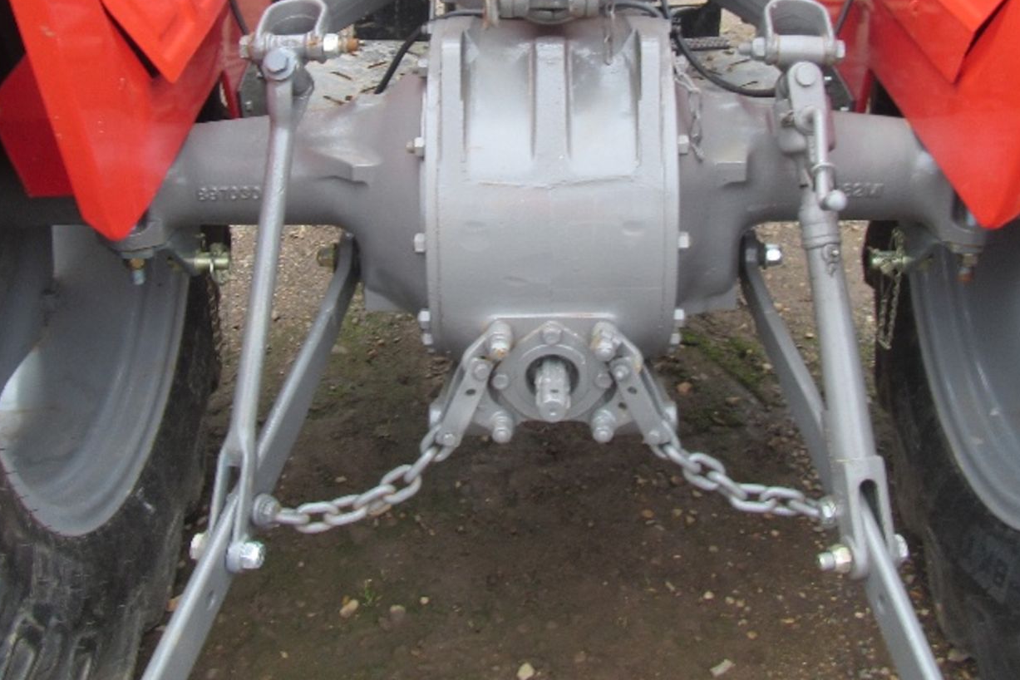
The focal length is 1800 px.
distance camera the metal chain at pixel (x=359, y=501)
Answer: 1.49 m
